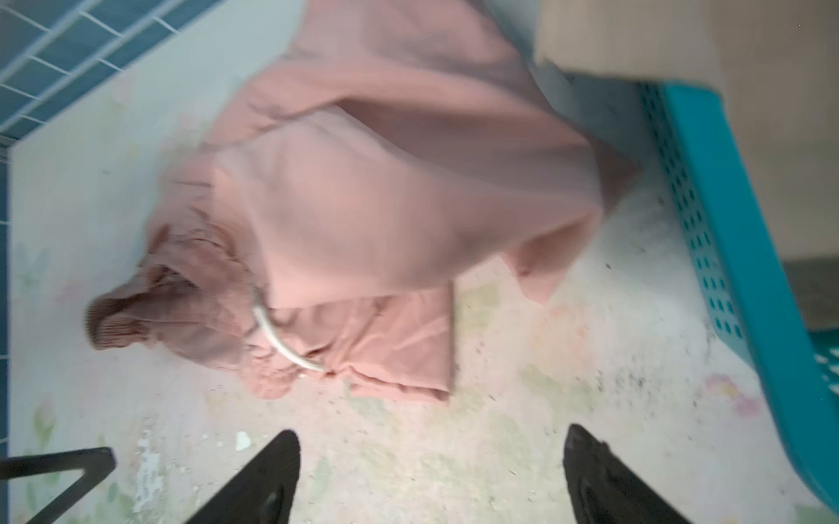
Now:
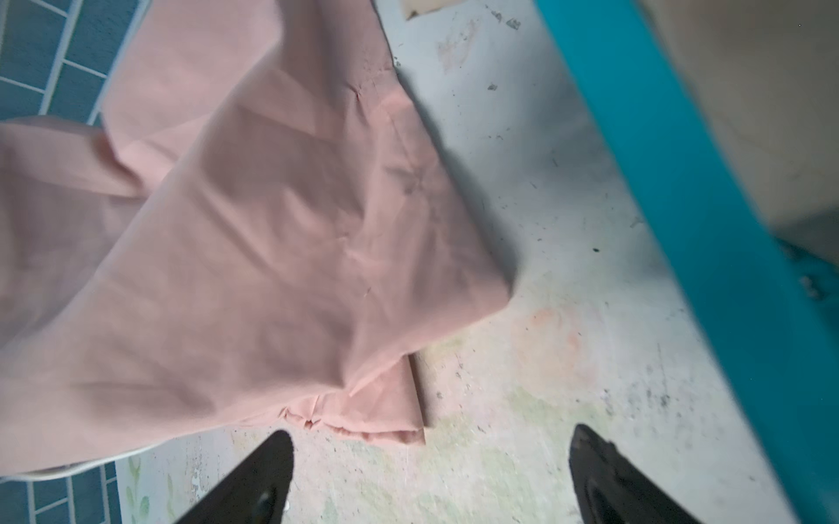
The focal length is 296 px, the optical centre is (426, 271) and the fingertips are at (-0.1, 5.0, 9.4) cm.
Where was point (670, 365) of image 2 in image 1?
[648, 357]
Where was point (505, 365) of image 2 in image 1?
[522, 346]
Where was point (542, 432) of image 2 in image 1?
[545, 402]
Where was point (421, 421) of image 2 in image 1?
[449, 385]
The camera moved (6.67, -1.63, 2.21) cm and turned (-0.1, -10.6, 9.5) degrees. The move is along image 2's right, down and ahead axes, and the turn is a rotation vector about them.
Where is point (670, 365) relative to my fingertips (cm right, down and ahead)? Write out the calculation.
Match in image 1: (648, 357)
Lens distortion: small
Without the rotation = (648, 357) rotated by (0.1, 10.6, -9.5) degrees = (763, 323)
Parallax in x = 763 - 670 = 93 px
Pixels from centre = 763 - 426 = 337 px
Depth = (focal length × move right - pixels from centre × move ahead) / parallax = (296 × 6.67 - 337 × 2.21) / 93 = (1974.32 - 744.77) / 93 = 1229.55 / 93 = 13.2 cm
Right of the camera ≈ 10.9 cm
Down from the camera ≈ 3.9 cm
From the fingertips = (right, down, depth) - fingertips = (10.9, 3.9, 13.2) - (-0.1, 5.0, 9.4) = (11.0, -1.1, 3.8) cm
Would the fingertips close on that exact spot? no
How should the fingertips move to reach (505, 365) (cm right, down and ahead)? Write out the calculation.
Match in image 1: (522, 346)
Lens distortion: small
Without the rotation = (522, 346) rotated by (0.1, 10.6, -9.5) degrees = (599, 329)
Parallax in x = 599 - 505 = 94 px
Pixels from centre = 599 - 426 = 173 px
Depth = (focal length × move right - pixels from centre × move ahead) / parallax = (296 × 6.67 - 173 × 2.21) / 94 = (1974.32 - 382.33) / 94 = 1591.99 / 94 = 16.9 cm
Right of the camera ≈ 4.5 cm
Down from the camera ≈ 5.0 cm
From the fingertips = (right, down, depth) - fingertips = (4.5, 5.0, 16.9) - (-0.1, 5.0, 9.4) = (4.6, 0.0, 7.5) cm
Would the fingertips close on that exact spot? no
